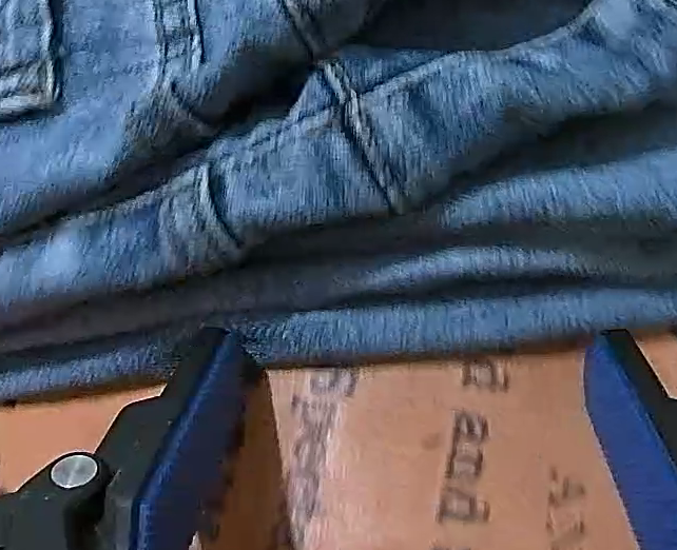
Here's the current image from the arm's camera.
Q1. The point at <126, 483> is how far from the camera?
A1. I'd say 8.0 cm.

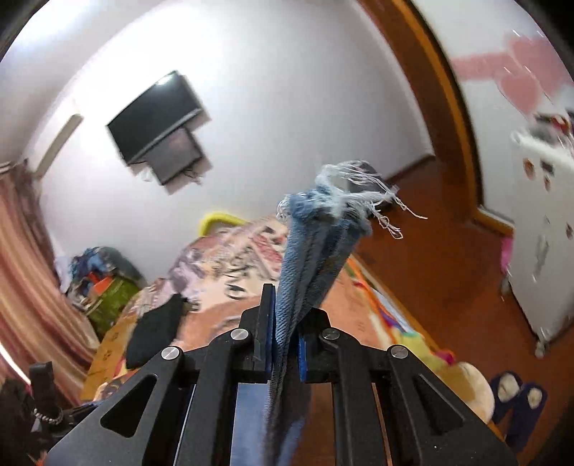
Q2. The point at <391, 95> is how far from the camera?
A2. I'd say 149.1 cm.

